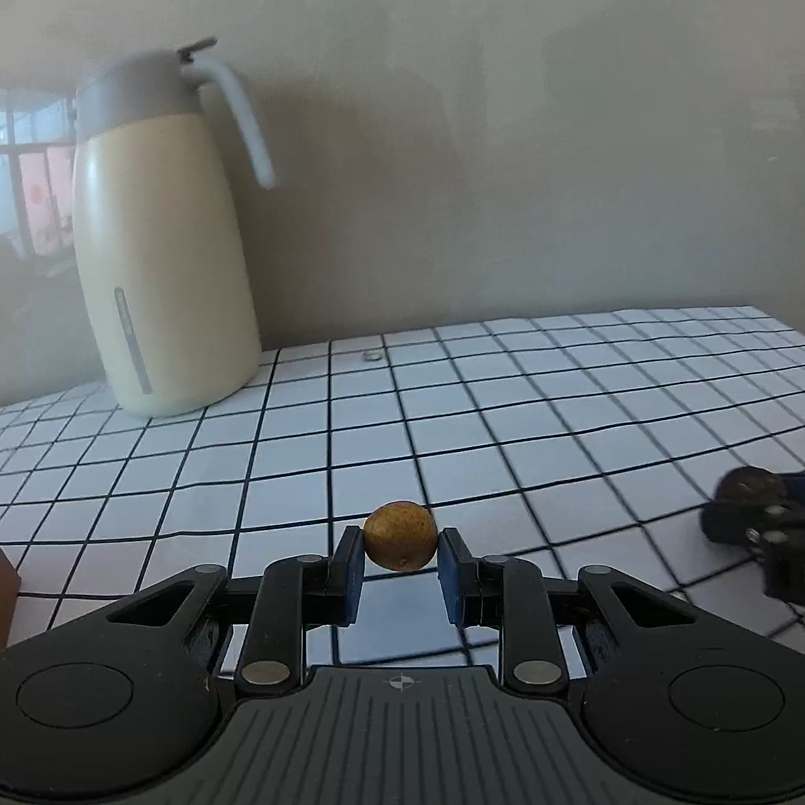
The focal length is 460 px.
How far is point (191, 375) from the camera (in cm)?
31.1
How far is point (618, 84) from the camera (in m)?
0.330
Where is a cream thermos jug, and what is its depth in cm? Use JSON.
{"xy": [167, 247], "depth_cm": 26.8}
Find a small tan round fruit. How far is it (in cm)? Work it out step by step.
Location: (400, 535)
Endpoints: (400, 501), (400, 572)
Apparent span = 572 - 501 = 71 px
True span ~ 2.3 cm
Depth = focal length * true span / apparent span = 460 * 2.3 / 71 = 14.9 cm
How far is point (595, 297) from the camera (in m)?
0.447
